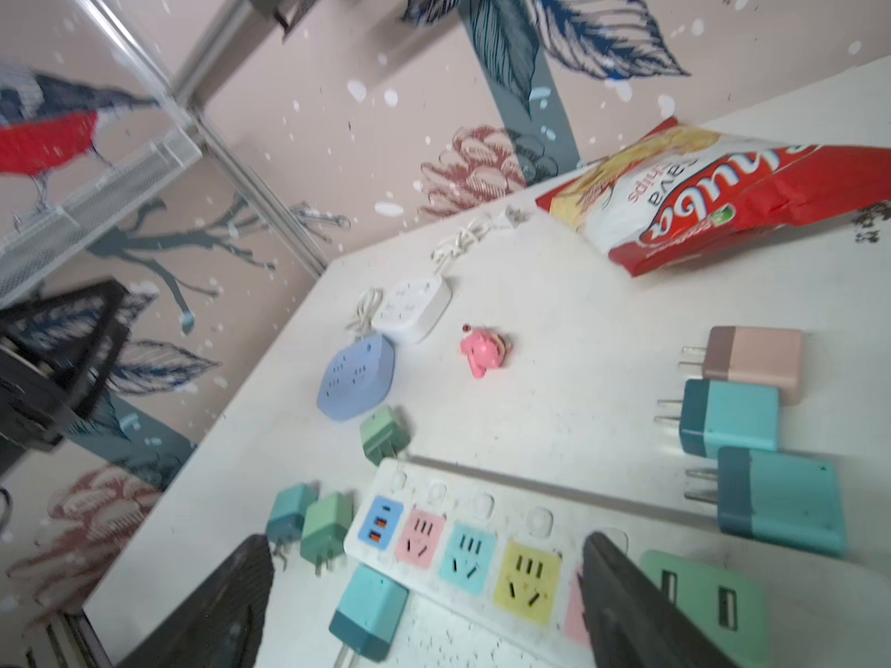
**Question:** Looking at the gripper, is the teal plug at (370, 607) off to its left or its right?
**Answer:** left

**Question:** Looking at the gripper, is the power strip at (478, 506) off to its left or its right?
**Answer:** right

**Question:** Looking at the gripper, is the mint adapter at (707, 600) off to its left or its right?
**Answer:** right

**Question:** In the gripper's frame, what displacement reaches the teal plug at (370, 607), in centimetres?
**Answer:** left by 3.7 cm, down by 19.2 cm, forward by 9.6 cm

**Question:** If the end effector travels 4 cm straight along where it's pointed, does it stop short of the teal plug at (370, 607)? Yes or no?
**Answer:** yes

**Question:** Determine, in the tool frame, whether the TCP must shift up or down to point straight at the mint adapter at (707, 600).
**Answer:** down

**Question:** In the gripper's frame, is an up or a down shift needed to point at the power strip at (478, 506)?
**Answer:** down

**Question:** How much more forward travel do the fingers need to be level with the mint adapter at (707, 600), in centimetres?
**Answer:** 2.1 cm

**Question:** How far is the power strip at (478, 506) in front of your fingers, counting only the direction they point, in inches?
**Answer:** 4.9 in

